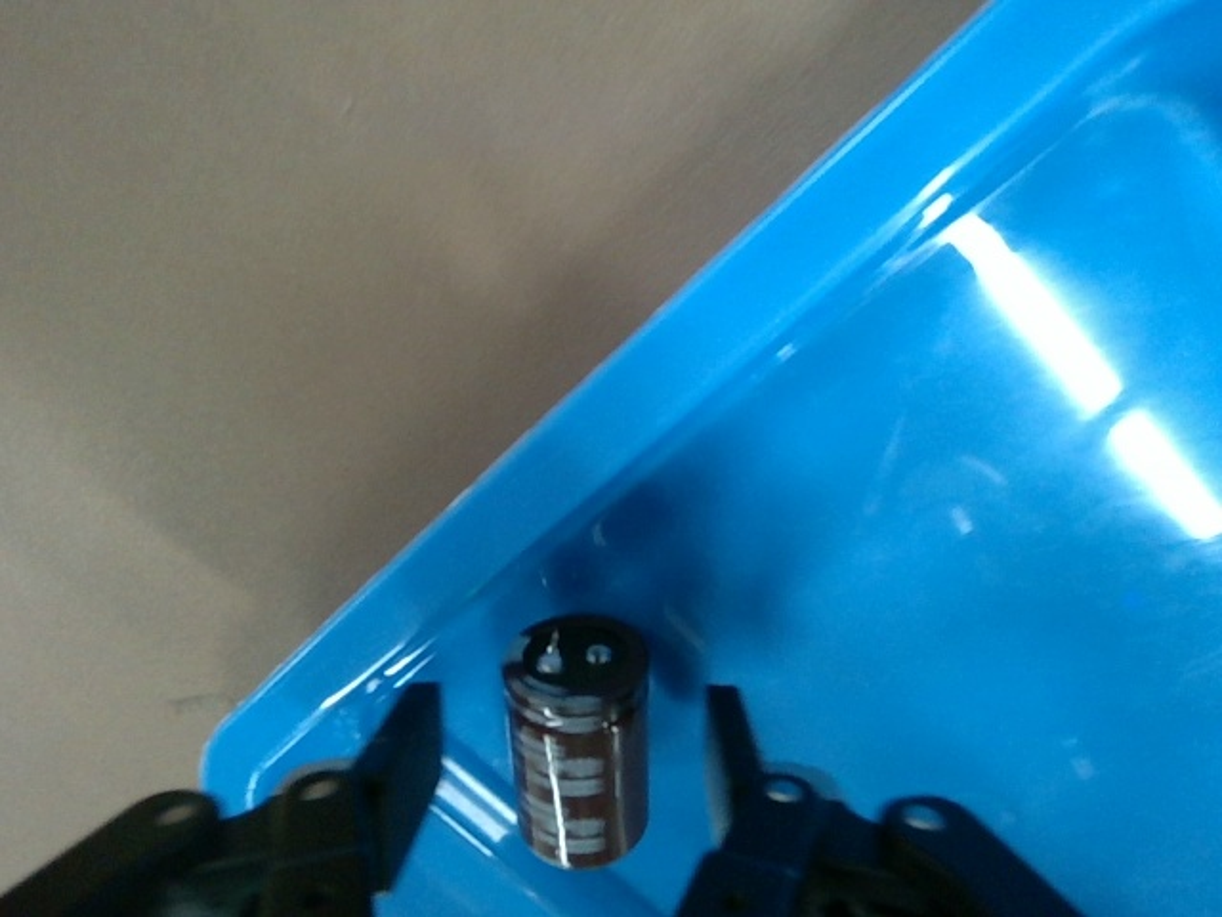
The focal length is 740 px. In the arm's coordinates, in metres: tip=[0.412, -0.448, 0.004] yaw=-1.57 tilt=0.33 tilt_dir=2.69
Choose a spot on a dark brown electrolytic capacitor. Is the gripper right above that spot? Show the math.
Dark brown electrolytic capacitor: at (577, 734)
Going straight down, the gripper lands at: (570, 746)
Offset right in the picture ≈ 0.008 m
Offset up in the picture ≈ 0.027 m
Picture right, in the arm's axes = (cos(yaw), sin(yaw)) = (cos(-1.57), sin(-1.57)) = (0.001, -1.000)
Picture up, in the arm's axes = (-sin(yaw), cos(yaw)) = (1.000, 0.001)
Move = offset right × picture right + offset up × picture up = 0.008 × (0.001, -1.000) + 0.027 × (1.000, 0.001) = (0.027, -0.008) m
Goal = tip + move = (0.412, -0.448) + (0.027, -0.008) = (0.439, -0.456) m
Length of the move = √(0.027² + (-0.008)²) = 0.028 m
Lined up (within 0.02 m)? 0.028 ≥ 0.02, so no
